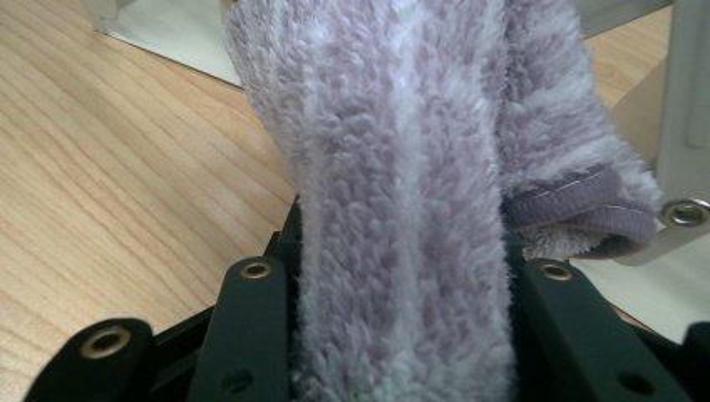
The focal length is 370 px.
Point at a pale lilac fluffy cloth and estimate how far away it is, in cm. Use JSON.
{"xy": [429, 109], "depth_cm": 6.7}
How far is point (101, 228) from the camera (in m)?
0.118
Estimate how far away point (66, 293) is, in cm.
10.6
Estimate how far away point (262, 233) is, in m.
0.126
